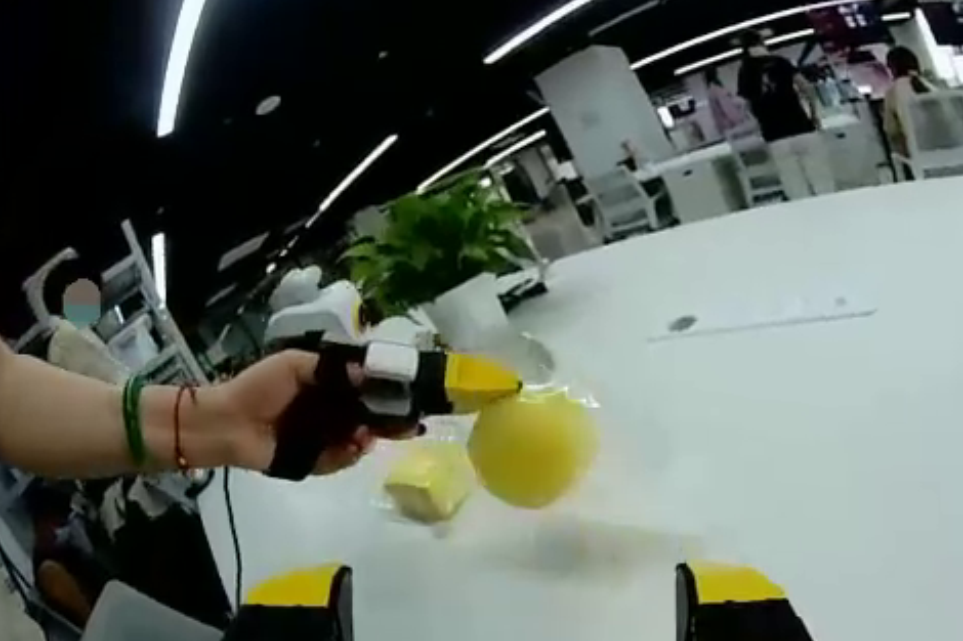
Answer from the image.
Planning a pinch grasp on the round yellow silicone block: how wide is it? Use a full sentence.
Edge to edge, the round yellow silicone block spans 3.1 inches.

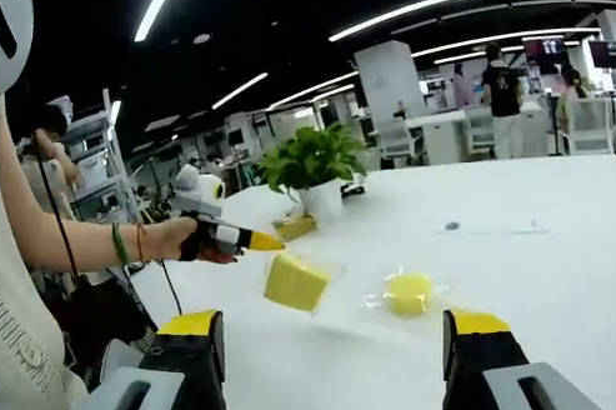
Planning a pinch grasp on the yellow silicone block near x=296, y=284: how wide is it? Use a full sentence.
Edge to edge, the yellow silicone block near x=296, y=284 spans 3.1 inches.

